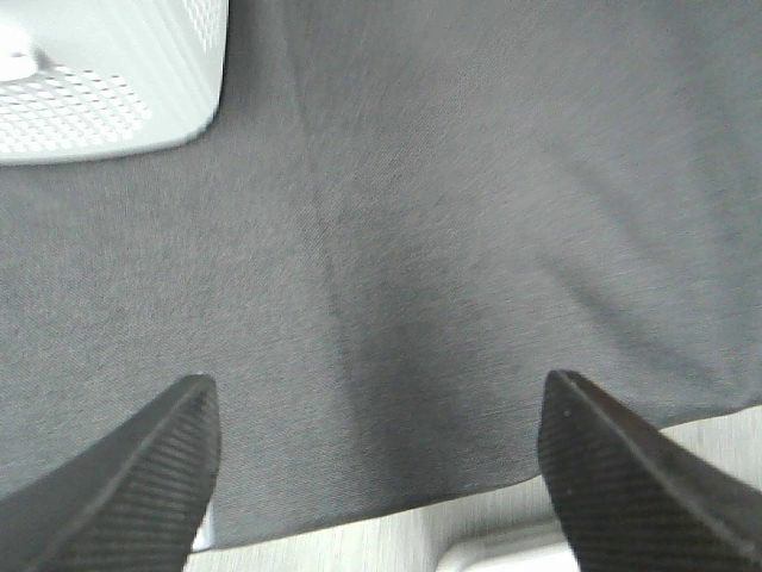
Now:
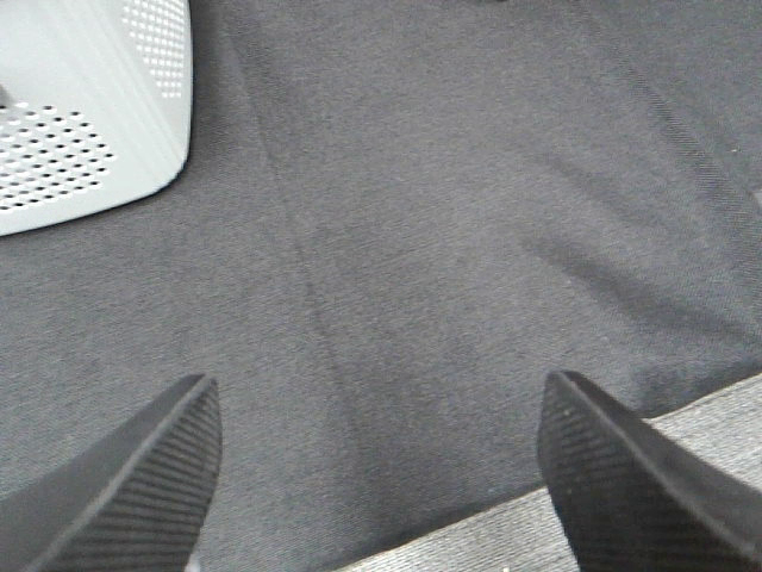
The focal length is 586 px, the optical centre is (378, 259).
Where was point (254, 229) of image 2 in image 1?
[281, 196]
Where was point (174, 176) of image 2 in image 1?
[203, 124]
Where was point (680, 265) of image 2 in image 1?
[678, 305]
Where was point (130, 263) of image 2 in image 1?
[156, 212]
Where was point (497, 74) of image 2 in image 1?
[549, 61]
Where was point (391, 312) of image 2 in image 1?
[403, 307]
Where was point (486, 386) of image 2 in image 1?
[479, 393]
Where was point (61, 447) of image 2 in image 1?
[88, 387]
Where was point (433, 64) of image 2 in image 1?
[486, 36]
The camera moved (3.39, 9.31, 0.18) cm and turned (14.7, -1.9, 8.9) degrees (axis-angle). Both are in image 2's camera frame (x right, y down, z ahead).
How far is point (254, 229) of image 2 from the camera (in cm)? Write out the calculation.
Same point in image 1: (281, 196)
Lens distortion: small
Corrected for the turn = (281, 196) rotated by (-14.7, 1.9, -8.9) degrees = (303, 361)
Parallax in y = 361 - 229 = 132 px
Pixels from centre = 361 - 259 = 102 px
Depth = (focal length × move down - pixels from centre × move ahead) / parallax = (586 × 9.31 - 102 × 0.18) / 132 = (5455.66 - 18.36) / 132 = 5437.3 / 132 = 41.2 cm
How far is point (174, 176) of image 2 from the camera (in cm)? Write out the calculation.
Same point in image 1: (203, 124)
Lens distortion: small
Corrected for the turn = (203, 124) rotated by (-14.7, 1.9, -8.9) degrees = (220, 303)
Parallax in y = 303 - 176 = 127 px
Pixels from centre = 303 - 259 = 44 px
Depth = (focal length × move down - pixels from centre × move ahead) / parallax = (586 × 9.31 - 44 × 0.18) / 127 = (5455.66 - 7.92) / 127 = 5447.74 / 127 = 42.9 cm
